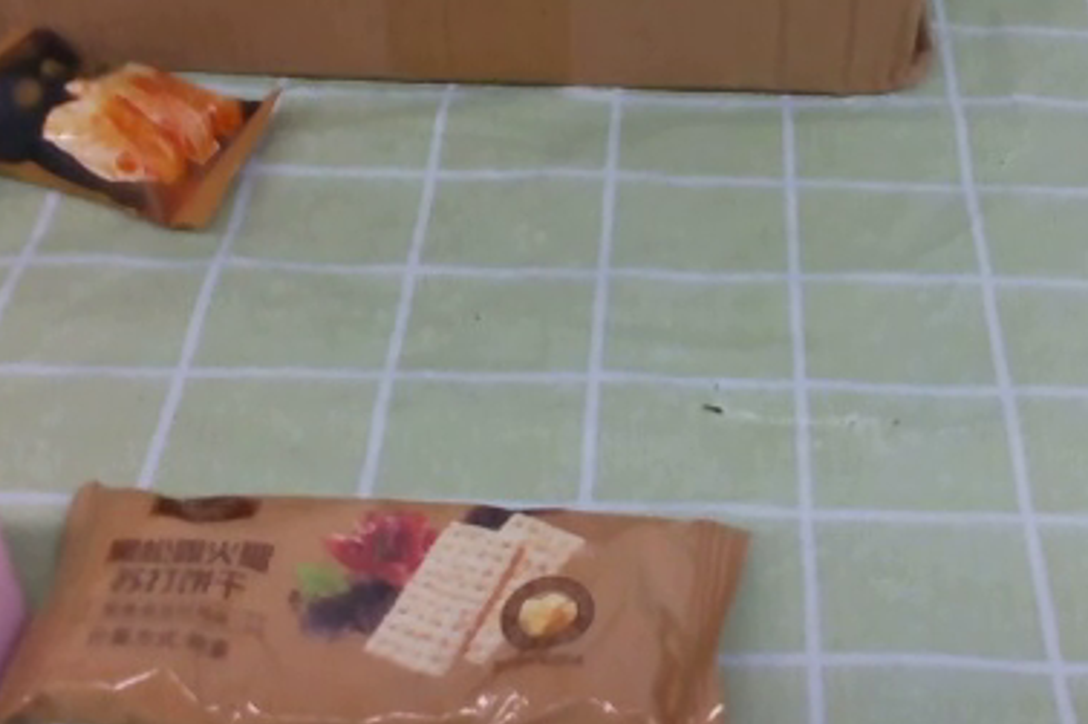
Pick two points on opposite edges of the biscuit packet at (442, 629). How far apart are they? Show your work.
Actual size ≈ 12.7 cm
Edges: (44, 607), (716, 645)
Size in pixels = √((716 - 44)² + (645 - 607)²) = 673 px
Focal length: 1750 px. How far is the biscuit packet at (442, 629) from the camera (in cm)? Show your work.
Depth = focal length · actual size / size in pixels = 1750 · 12.7 / 673 = 33.0 cm
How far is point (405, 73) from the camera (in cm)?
49.7
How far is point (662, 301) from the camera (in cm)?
43.0
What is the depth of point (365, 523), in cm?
35.1
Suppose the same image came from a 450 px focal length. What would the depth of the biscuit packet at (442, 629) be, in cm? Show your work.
Depth = focal length · actual size / size in pixels = 450 · 12.7 / 673 = 8.5 cm
